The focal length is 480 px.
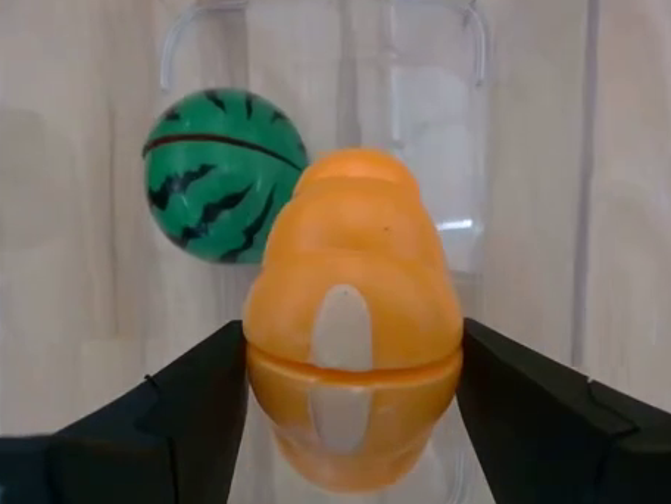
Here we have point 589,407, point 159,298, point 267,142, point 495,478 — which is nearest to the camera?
point 589,407

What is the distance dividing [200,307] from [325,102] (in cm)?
10.4

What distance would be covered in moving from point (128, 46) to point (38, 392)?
6.70 inches

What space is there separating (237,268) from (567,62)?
15.7cm

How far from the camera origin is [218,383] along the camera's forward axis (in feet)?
0.249

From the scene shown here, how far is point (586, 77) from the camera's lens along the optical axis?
0.626 ft

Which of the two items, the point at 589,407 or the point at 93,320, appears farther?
the point at 93,320

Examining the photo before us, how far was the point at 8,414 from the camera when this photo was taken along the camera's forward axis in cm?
22.0

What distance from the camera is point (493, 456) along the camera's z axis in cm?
8.7

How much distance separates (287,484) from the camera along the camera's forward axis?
7.88 inches

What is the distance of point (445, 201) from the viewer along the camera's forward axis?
19.6 centimetres

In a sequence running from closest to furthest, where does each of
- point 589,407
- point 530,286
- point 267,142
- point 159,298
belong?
1. point 589,407
2. point 267,142
3. point 530,286
4. point 159,298

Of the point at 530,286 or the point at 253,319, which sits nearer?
the point at 253,319

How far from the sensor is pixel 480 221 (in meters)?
0.194

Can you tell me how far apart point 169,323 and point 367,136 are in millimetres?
119

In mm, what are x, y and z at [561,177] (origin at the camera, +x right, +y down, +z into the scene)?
(87, -29, 191)

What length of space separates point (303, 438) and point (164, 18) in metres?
0.208

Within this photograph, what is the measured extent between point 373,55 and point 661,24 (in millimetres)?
108

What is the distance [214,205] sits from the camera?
0.476 feet

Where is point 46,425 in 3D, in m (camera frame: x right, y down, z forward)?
(-0.138, 0.083, 0.217)

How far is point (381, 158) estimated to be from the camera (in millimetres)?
90

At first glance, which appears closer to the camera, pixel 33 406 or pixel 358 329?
pixel 358 329

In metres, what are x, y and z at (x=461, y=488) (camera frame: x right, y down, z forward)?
(0.050, 0.094, 0.191)
